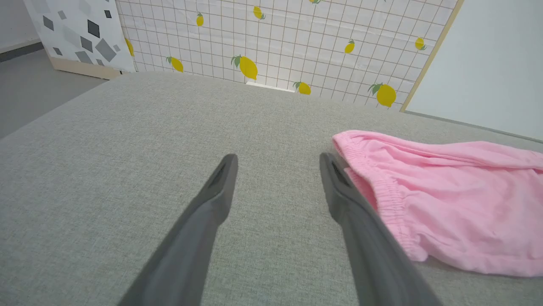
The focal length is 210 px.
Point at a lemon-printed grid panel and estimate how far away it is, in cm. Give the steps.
Location: (275, 42)
Endpoints: (135, 55), (430, 55)
Apparent span = 430 - 135 = 295 px
True span ~ 111.5 cm
Distance from the camera = focal length * true span / apparent span = 210 * 111.5 / 295 = 79.4 cm
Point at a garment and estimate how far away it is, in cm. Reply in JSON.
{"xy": [458, 204], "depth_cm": 19.9}
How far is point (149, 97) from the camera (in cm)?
31.2
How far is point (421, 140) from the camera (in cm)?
29.6
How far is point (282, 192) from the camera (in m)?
0.203
